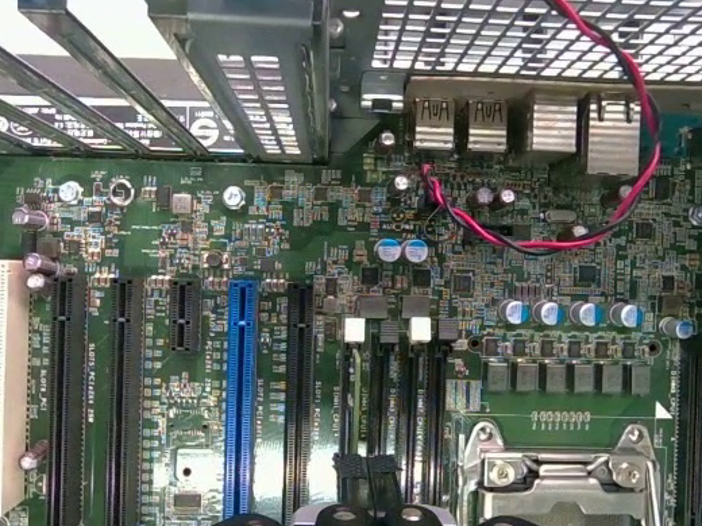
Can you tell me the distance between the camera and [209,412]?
18.9 cm

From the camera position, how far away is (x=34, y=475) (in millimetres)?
185

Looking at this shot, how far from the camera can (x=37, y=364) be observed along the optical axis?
0.186 meters

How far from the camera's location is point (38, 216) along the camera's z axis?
0.183 m

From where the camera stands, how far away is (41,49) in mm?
100

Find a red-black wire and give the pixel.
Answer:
[551,247]

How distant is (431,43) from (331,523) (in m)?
0.115

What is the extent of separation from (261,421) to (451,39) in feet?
0.454

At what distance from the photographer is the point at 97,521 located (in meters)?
0.186

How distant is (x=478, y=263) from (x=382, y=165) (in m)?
0.050

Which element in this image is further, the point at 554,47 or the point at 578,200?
the point at 578,200

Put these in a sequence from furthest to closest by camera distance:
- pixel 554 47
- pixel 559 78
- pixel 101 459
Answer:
pixel 101 459 → pixel 559 78 → pixel 554 47

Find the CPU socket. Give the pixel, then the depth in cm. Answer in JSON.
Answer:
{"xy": [566, 476], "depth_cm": 18.8}

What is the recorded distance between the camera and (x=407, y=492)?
0.620ft

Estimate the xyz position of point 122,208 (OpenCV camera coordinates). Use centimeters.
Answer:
(-8.2, -2.0, 18.9)

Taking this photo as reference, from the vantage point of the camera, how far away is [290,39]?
9.0 centimetres

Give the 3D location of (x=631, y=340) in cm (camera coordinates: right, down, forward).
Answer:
(10.3, 2.9, 19.6)

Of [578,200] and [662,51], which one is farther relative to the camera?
[578,200]

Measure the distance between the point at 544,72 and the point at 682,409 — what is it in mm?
134
